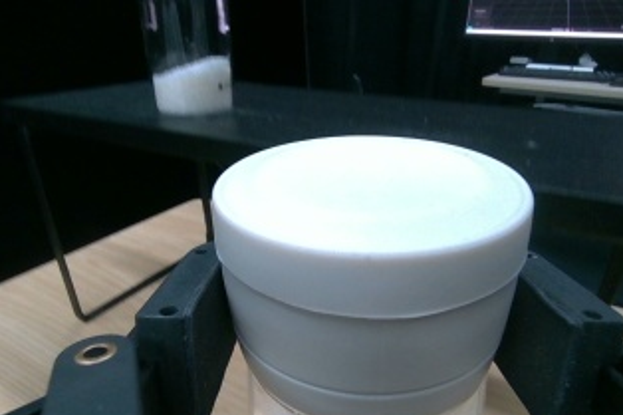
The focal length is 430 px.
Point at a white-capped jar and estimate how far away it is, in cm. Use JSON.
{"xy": [372, 225], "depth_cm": 6.7}
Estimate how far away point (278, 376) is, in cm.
7.6
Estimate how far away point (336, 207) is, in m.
0.072
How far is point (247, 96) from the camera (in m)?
0.366
